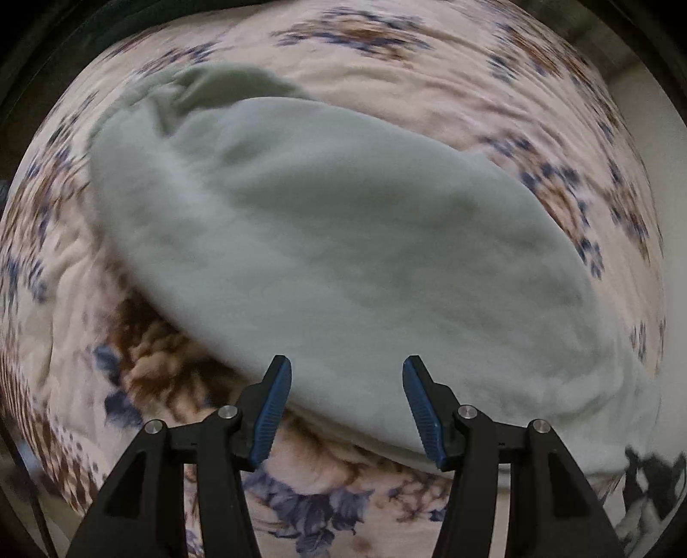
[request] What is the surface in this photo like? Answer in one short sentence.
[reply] It is a soft fabric with a floral pattern on a pale pinkish-beige background.
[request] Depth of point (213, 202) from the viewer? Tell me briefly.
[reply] Around 17.1 centimeters.
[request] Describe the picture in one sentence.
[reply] A pale grey-green cloth lies spread out on floral fabric, with two dark gripper fingers with blue pads in the foreground.
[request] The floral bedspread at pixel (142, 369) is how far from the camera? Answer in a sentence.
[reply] It's roughly 16.0 centimeters from the lens.
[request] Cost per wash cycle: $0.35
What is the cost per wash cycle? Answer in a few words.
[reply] $0.35 per wash cycle
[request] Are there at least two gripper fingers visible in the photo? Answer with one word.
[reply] Yes
